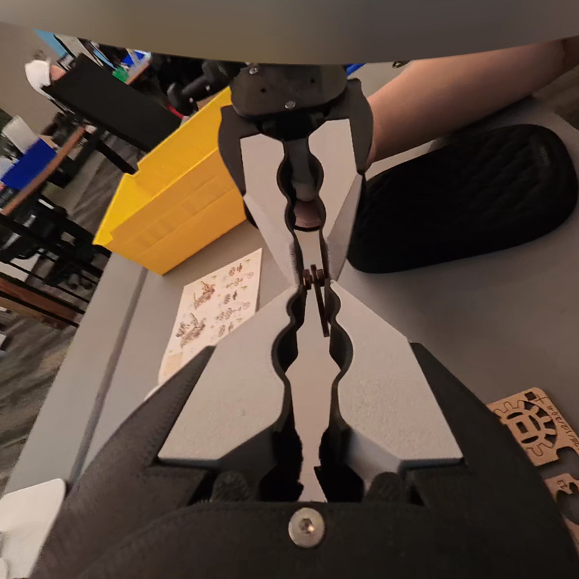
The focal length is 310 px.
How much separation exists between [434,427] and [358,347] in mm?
32

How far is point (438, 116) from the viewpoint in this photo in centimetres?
29.6

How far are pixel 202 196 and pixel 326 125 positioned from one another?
287 millimetres

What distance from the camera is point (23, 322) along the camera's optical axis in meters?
3.67

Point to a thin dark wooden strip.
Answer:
(321, 310)

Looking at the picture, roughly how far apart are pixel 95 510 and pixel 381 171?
377mm

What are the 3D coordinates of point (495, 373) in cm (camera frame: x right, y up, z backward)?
(13.1, -5.3, -17.9)

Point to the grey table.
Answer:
(505, 324)

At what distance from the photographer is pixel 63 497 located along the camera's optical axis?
0.35 meters

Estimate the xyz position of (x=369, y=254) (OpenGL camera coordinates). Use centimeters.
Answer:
(7.4, 3.1, -27.4)

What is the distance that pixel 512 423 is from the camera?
158 mm

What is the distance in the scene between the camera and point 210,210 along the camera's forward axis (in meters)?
0.46

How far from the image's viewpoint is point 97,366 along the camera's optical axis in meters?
0.49

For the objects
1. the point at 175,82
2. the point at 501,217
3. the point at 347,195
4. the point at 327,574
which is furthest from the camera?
the point at 175,82

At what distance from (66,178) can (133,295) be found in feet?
6.91

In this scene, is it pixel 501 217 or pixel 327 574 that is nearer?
pixel 327 574

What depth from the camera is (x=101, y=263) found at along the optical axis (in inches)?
123.80

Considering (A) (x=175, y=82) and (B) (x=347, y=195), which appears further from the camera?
(A) (x=175, y=82)

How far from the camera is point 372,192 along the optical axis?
1.034 ft
